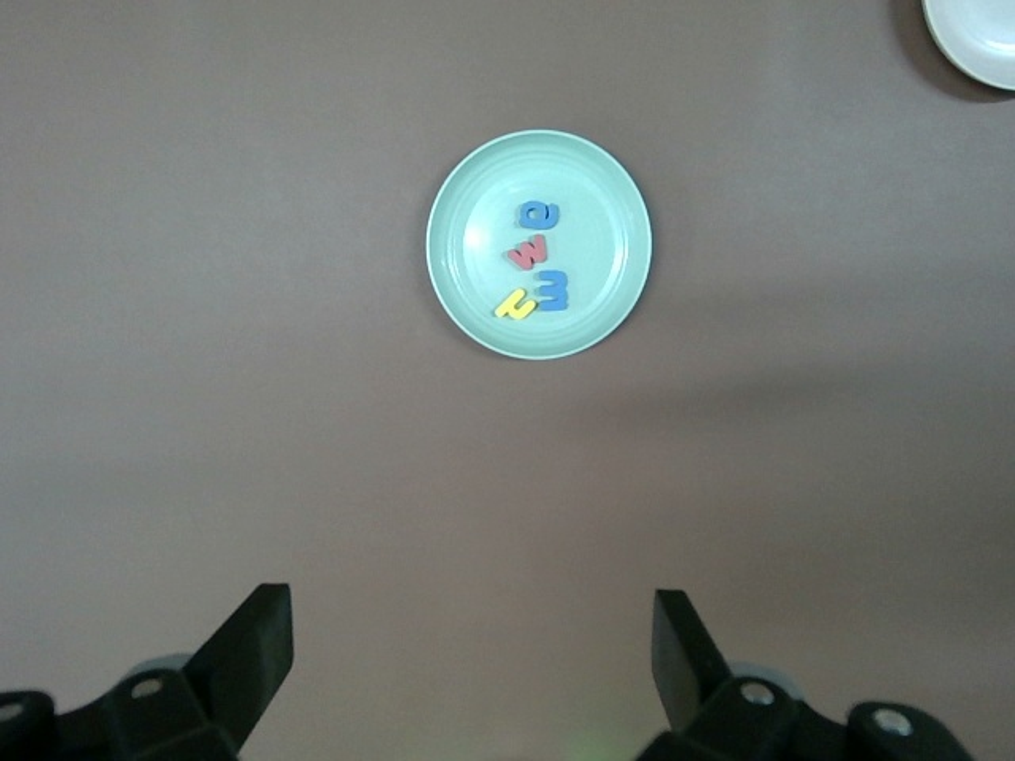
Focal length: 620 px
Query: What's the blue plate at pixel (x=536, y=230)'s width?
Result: about 19.9 cm
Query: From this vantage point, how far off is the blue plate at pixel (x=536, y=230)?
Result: about 56.1 cm
